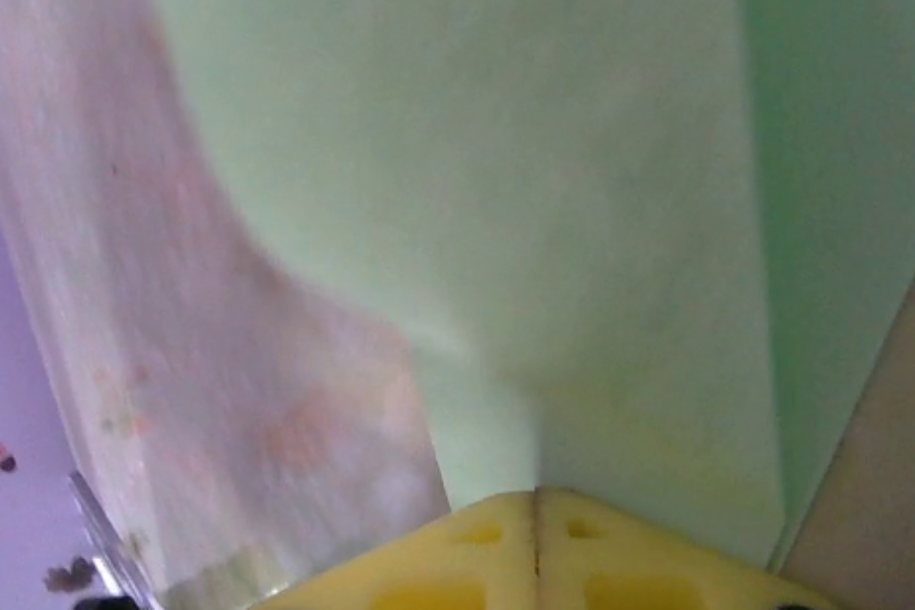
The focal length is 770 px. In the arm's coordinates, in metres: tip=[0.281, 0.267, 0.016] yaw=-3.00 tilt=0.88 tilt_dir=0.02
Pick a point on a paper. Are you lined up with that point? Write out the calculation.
Paper: at (535, 48)
Going straight down, the gripper lands at: (564, 509)
Error right in the picture ≈ -0.002 m
Error up in the picture ≈ 0.056 m
Picture right, in the arm's axes = (cos(yaw), sin(yaw)) = (cos(-3.00), sin(-3.00)) = (-0.990, -0.141)
Picture up, in the arm's axes = (-sin(yaw), cos(yaw)) = (0.141, -0.990)
Move = error right × picture right + error up × picture up = -0.002 × (-0.990, -0.141) + 0.056 × (0.141, -0.990) = (0.010, -0.055) m
Target = tip + move = (0.281, 0.267) + (0.010, -0.055) = (0.291, 0.212) m
Length of the move = √(0.010² + (-0.055)²) = 0.056 m
Lined up (within 0.02 m)? 0.056 ≥ 0.02, so no
